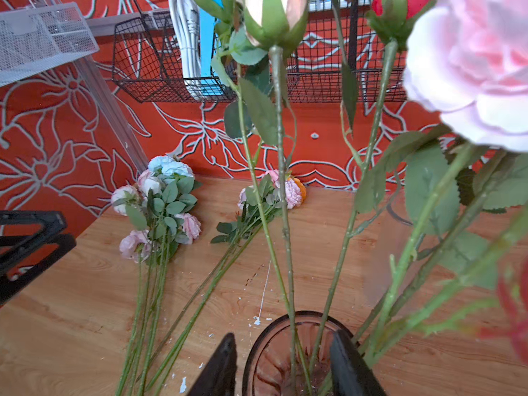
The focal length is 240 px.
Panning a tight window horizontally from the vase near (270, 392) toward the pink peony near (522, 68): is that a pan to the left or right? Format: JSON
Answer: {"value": "right"}
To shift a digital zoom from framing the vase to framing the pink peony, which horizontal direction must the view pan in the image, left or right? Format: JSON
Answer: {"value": "right"}
